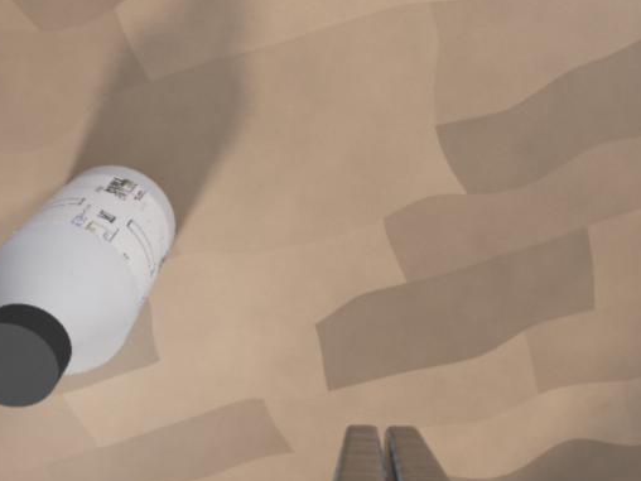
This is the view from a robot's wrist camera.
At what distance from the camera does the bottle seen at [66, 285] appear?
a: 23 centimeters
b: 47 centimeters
a

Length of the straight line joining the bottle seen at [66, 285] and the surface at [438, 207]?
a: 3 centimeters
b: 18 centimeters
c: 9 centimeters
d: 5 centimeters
b

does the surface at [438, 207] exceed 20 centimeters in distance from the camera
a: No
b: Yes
b

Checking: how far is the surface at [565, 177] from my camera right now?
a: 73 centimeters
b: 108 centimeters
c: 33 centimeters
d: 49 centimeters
c

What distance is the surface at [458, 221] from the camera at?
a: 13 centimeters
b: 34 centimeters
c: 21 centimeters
b

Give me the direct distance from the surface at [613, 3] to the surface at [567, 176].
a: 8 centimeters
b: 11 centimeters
a

